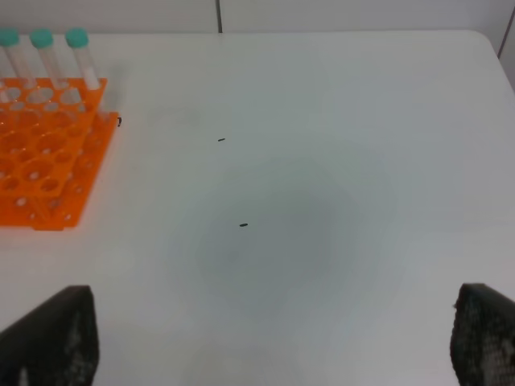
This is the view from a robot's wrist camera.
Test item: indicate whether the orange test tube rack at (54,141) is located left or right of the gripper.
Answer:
Left.
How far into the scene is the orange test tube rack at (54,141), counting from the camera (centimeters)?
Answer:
49.1 centimetres.
